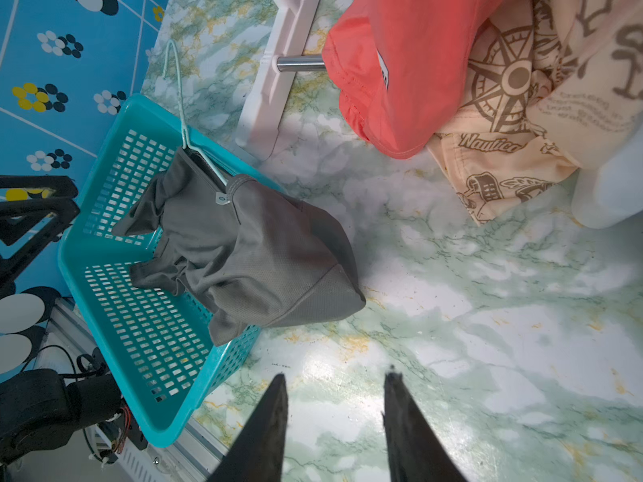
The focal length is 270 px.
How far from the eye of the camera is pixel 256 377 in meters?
0.34

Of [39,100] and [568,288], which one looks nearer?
[568,288]

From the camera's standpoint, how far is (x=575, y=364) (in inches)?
8.37

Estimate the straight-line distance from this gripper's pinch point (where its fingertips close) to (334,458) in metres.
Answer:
0.24

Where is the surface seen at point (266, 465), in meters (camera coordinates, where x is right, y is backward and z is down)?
(-0.014, -0.069, 0.053)

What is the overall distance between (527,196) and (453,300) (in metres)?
0.11

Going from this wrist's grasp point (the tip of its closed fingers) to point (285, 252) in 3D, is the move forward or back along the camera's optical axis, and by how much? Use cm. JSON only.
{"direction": "forward", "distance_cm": 9.3}

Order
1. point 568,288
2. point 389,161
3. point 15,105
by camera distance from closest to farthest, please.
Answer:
1. point 568,288
2. point 389,161
3. point 15,105

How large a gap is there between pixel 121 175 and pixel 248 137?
22.5 centimetres

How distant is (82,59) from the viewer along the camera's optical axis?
0.56 m

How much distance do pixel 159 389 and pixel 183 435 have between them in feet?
0.41

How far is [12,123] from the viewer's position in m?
0.51

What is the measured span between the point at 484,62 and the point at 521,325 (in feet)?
0.70

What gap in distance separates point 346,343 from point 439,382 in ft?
0.31

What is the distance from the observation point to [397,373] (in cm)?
26.8

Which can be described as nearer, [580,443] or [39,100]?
[580,443]

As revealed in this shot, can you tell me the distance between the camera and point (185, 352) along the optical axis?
1.121ft

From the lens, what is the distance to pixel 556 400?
21.5cm

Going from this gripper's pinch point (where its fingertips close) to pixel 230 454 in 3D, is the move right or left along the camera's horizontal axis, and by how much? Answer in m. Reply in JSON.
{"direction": "left", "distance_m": 0.023}

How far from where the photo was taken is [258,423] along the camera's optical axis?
7.0cm

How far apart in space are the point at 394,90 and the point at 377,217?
133mm

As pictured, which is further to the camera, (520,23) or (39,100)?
(39,100)

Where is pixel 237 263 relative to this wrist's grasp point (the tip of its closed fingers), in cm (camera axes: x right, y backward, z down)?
(-6.3, -9.8, -3.4)

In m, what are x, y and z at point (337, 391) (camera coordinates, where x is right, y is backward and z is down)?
(0.018, -0.290, 0.150)

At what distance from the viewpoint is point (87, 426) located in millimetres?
413

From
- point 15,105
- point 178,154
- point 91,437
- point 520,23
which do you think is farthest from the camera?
point 15,105

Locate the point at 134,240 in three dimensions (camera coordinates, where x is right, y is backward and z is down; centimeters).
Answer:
(-30.9, -45.4, -0.1)
